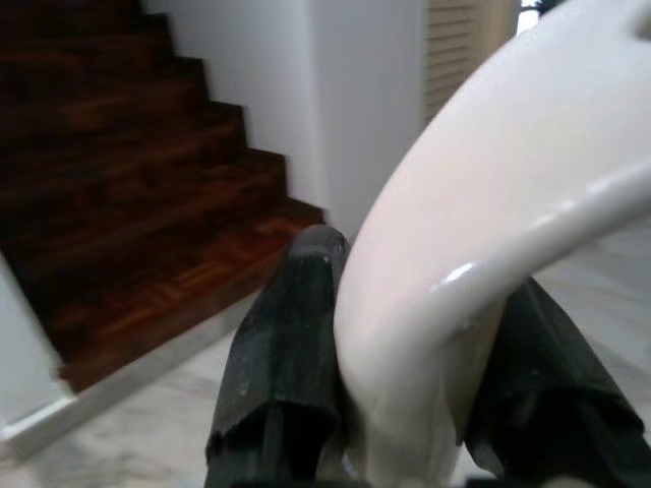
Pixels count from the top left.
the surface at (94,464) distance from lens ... 89.4 centimetres.
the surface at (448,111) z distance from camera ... 7.2 centimetres.
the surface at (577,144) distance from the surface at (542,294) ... 2.8 centimetres.
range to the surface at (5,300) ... 82.3 centimetres.
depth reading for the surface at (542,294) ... 7.4 centimetres.
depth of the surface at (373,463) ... 6.3 centimetres.
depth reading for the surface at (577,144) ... 5.7 centimetres.
